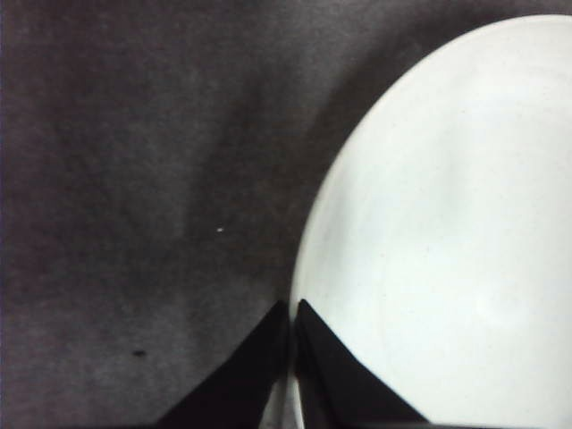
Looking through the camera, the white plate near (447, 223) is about 6 inches away.
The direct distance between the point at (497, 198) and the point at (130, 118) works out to 5 inches.
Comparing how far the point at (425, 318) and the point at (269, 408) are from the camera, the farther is the point at (425, 318).
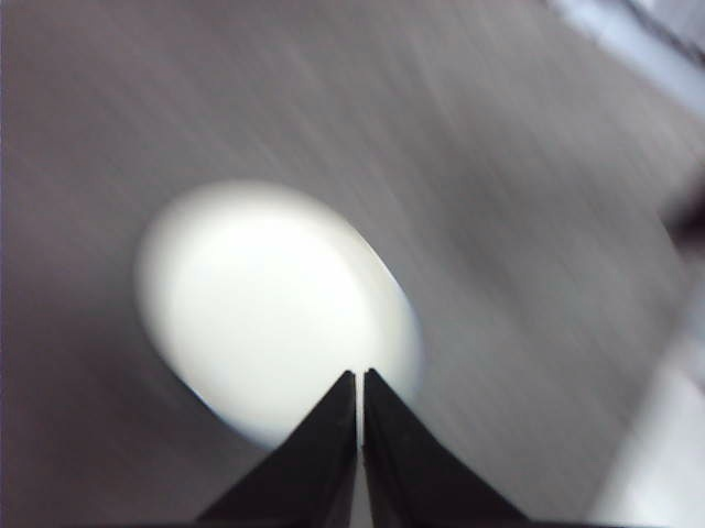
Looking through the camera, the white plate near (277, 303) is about 17 inches away.
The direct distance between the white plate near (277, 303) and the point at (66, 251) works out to 7 inches.
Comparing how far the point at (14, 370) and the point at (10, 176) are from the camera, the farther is the point at (10, 176).
